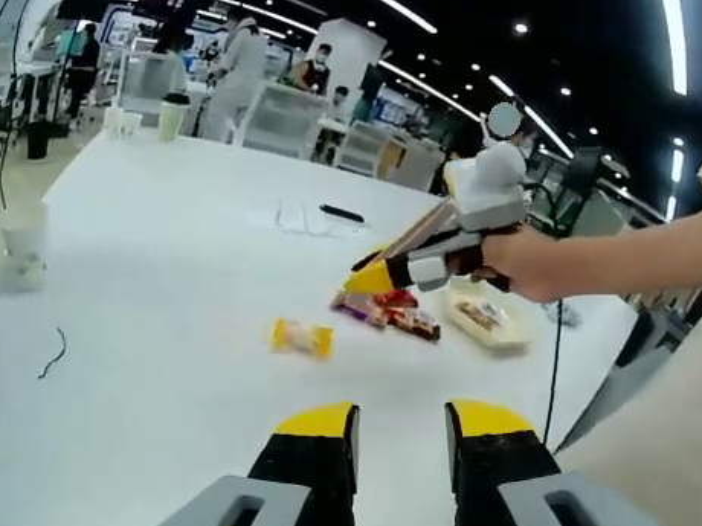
* **range to the surface at 305,165:** 113.7 centimetres
* **shallower of the surface at 237,502 and the surface at 647,194:** the surface at 237,502
* **range the surface at 663,194 to the surface at 309,471:** 638.6 centimetres
* **farther item, the surface at 560,287 vs the surface at 426,197:** the surface at 426,197
* **the surface at 663,194 vs the surface at 309,471 depth delta:** 341.7 centimetres
